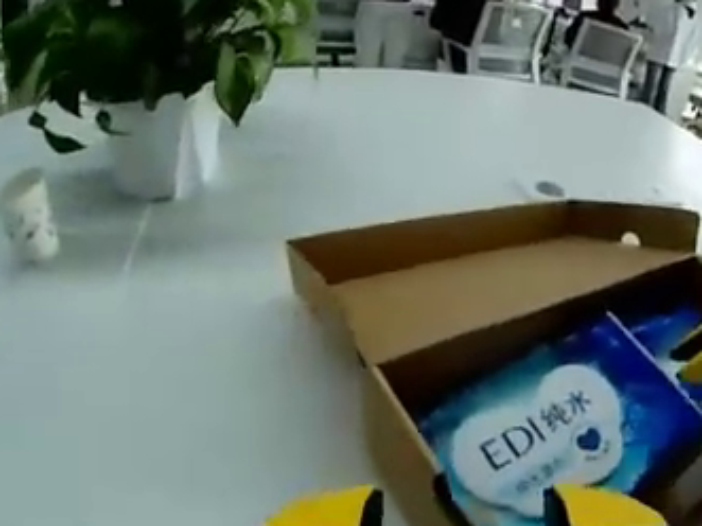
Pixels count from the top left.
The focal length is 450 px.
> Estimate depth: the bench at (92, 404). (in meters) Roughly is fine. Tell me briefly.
Estimated at 0.28 m.
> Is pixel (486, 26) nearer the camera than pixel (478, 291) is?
no
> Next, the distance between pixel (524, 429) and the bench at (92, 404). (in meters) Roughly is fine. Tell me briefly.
I get 0.30 m.
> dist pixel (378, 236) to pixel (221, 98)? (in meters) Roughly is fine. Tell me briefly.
It's about 0.18 m.
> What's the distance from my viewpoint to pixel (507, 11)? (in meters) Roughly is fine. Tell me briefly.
Looks like 2.29 m.
